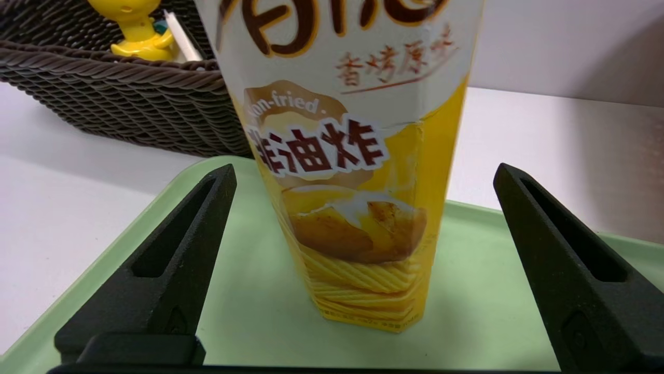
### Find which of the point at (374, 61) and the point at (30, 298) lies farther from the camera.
point at (30, 298)

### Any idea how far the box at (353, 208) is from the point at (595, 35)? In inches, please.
11.2

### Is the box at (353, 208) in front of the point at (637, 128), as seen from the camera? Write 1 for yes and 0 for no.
1

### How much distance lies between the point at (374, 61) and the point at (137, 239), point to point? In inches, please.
8.6

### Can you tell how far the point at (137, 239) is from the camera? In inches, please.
8.8

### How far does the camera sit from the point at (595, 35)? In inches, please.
10.2

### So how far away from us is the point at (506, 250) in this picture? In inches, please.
7.7

